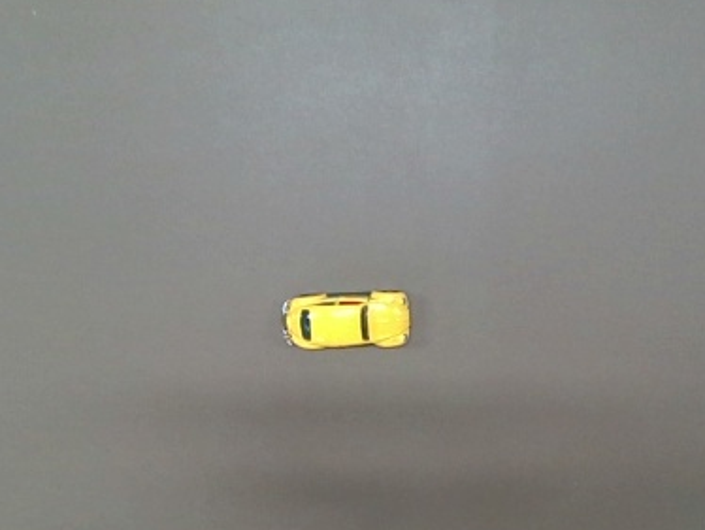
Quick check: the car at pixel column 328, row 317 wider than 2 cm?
Yes.
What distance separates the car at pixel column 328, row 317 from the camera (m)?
~0.611 m.
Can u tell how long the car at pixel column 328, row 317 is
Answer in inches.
~4.2 in.
